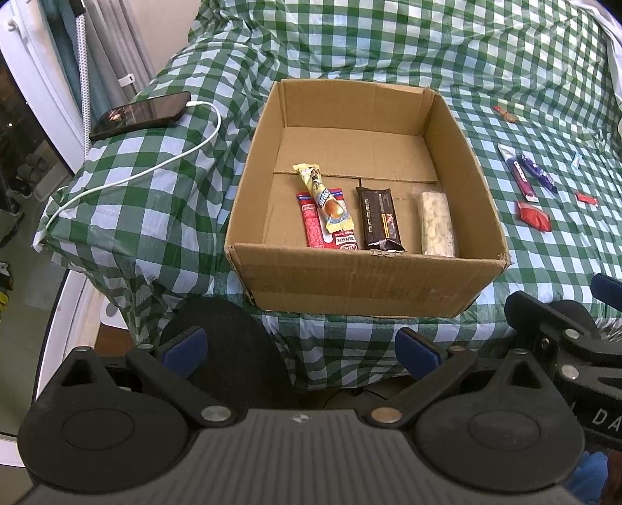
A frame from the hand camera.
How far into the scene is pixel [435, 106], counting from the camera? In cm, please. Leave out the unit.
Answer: 40.3
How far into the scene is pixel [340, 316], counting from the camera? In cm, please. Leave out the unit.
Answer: 35.2
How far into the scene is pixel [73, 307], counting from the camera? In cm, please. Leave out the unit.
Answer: 83.1
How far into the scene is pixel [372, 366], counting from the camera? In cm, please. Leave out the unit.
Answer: 45.4
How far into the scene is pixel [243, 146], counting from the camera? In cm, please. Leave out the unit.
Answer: 49.7
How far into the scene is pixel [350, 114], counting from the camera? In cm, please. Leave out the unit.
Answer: 46.1
